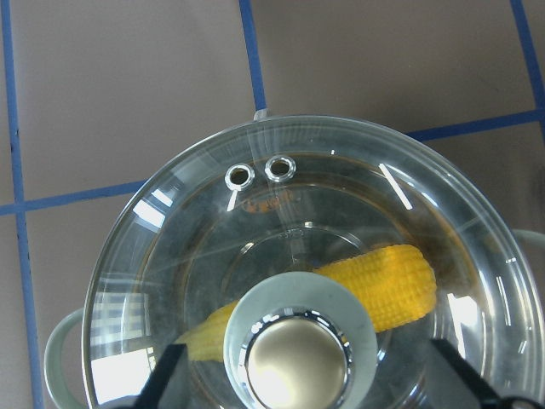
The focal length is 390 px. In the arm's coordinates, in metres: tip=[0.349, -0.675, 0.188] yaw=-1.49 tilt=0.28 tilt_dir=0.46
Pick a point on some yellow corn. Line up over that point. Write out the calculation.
Yellow corn: pixel (388, 286)
Spot straight below the gripper: (304, 349)
Offset right in the image ≈ 0.049 m
Offset up in the image ≈ 0.021 m
Image right, in the arm's axes = (cos(yaw), sin(yaw)) = (cos(-1.49), sin(-1.49)) = (0.081, -0.997)
Image up, in the arm's axes = (-sin(yaw), cos(yaw)) = (0.997, 0.081)
Move = offset right × image right + offset up × image up = 0.049 × (0.081, -0.997) + 0.021 × (0.997, 0.081) = (0.025, -0.047) m
Goal = tip + move = (0.349, -0.675) + (0.025, -0.047) = (0.374, -0.722) m
Length of the move = √(0.025² + (-0.047)²) = 0.053 m
Lined up already (within 0.02 m)? 0.053 ≥ 0.02, so no
